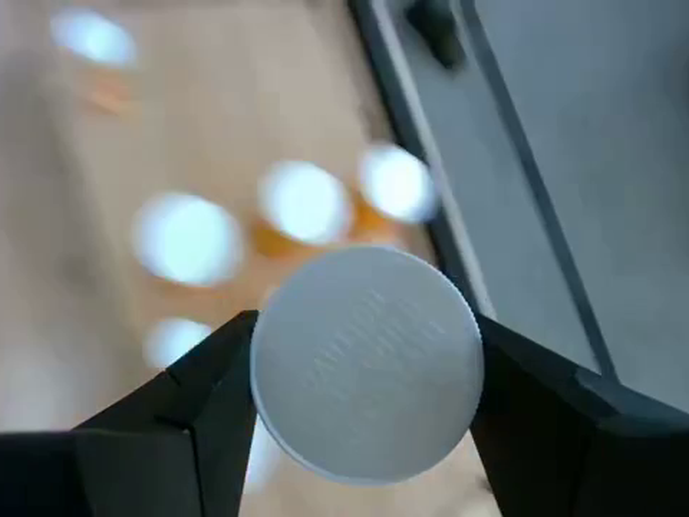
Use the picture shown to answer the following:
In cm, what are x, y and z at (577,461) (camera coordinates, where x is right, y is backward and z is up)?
(3.1, -6.3, -2.7)

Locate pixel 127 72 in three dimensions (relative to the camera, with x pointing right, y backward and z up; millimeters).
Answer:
(-146, -302, 125)

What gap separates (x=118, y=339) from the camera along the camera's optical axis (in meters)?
0.31

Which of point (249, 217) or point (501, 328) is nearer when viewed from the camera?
point (501, 328)

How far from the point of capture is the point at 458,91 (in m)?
1.75

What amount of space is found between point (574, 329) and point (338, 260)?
180.6 centimetres

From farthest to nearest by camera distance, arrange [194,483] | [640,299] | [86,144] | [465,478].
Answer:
1. [640,299]
2. [465,478]
3. [86,144]
4. [194,483]

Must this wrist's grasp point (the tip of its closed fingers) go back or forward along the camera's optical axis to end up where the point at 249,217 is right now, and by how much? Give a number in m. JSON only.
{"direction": "forward", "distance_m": 0.203}

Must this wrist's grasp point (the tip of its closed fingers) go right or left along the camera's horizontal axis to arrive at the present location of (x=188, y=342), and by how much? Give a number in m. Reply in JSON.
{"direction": "left", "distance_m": 0.082}

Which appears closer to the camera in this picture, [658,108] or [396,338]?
[396,338]

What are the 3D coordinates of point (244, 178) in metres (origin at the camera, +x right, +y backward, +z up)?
(-0.070, -0.318, 0.055)

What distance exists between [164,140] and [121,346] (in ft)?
0.47

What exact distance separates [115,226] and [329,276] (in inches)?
9.25

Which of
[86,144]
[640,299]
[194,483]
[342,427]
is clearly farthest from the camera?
[640,299]

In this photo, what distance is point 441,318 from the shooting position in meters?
0.09

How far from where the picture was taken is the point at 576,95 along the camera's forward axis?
6.661 feet

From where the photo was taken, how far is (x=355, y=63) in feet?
1.41

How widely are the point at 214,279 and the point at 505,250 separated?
5.063 ft

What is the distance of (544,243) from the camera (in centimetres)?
172.4

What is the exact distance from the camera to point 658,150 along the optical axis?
213.4 centimetres

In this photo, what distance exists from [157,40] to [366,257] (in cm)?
30.3

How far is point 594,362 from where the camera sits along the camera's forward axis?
5.502 feet

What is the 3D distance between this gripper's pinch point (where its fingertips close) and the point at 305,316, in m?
0.03

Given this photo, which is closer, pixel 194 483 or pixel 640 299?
pixel 194 483

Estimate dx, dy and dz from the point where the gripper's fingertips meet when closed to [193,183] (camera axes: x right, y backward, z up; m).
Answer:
(-0.107, -0.194, 0.069)

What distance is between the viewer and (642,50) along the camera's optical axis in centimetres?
231.8

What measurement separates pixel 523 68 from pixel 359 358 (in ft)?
7.11
